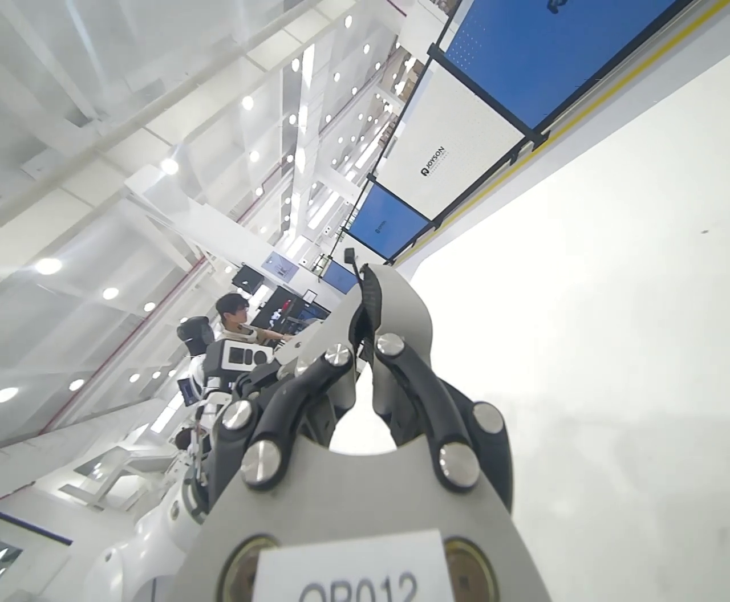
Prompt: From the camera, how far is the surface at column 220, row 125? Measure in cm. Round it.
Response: Approximately 359cm.

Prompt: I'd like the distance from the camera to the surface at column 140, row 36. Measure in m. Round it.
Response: Approximately 2.54m.

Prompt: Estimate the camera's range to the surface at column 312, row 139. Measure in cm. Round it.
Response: Approximately 499cm.

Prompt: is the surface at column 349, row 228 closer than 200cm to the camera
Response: No.

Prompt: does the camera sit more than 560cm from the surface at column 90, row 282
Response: No.

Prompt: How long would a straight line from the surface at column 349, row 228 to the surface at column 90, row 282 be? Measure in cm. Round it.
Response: Approximately 352cm.

